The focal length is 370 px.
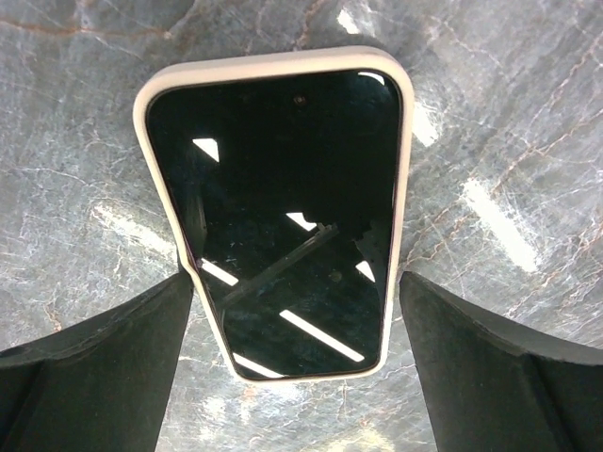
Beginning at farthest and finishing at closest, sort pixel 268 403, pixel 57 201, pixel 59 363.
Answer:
pixel 268 403 → pixel 57 201 → pixel 59 363

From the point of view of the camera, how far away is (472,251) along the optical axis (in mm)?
152

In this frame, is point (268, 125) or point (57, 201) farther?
point (57, 201)

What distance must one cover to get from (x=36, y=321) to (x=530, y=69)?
0.698ft

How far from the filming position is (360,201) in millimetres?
120

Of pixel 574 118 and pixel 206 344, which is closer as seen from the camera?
pixel 574 118

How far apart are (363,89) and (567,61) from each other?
61 millimetres

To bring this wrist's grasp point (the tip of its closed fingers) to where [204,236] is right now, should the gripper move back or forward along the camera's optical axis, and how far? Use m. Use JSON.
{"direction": "back", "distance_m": 0.023}

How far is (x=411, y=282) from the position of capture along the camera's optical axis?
0.426 ft

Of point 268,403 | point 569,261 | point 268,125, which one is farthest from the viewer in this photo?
point 268,403

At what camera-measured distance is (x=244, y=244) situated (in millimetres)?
129

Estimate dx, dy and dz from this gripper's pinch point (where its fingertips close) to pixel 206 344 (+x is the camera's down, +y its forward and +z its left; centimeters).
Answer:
(3.7, 3.3, 4.4)

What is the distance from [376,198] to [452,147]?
3.0 cm

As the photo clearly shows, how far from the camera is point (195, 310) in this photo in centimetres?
16.5

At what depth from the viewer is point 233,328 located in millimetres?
157

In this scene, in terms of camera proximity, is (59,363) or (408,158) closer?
(59,363)

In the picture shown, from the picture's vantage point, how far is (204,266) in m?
0.14

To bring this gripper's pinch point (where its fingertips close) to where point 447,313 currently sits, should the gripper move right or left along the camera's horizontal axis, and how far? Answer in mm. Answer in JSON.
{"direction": "right", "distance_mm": 42}

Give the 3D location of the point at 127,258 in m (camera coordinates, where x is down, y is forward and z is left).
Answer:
(0.012, 0.143, 0.067)

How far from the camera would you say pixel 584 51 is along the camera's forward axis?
10.3cm

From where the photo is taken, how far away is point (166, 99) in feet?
0.32

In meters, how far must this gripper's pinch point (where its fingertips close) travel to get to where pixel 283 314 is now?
0.02

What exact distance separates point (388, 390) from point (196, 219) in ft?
0.56

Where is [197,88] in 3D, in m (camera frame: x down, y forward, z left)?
(-0.036, 0.096, 0.027)

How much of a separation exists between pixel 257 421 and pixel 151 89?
0.22 m

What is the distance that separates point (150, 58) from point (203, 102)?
0.060 ft

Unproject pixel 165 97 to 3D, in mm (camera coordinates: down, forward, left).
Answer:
(-34, 97, 36)
